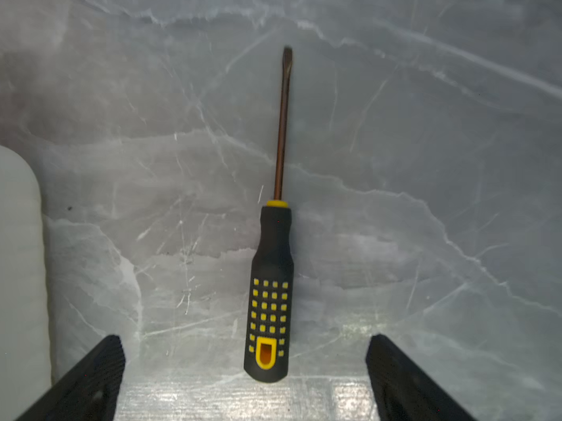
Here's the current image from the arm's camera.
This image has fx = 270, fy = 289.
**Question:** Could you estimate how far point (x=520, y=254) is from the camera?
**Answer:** 173 millimetres.

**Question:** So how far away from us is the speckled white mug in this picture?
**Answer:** Not in frame.

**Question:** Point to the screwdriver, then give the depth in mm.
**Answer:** (x=269, y=292), 150 millimetres

